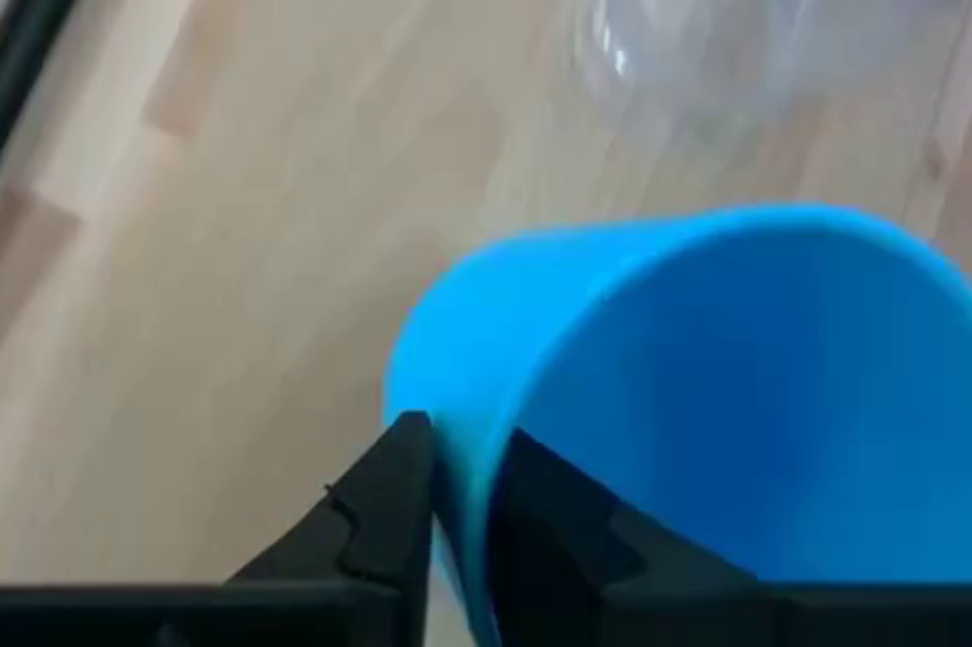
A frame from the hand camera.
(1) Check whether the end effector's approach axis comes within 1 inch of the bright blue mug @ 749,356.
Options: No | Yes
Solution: No
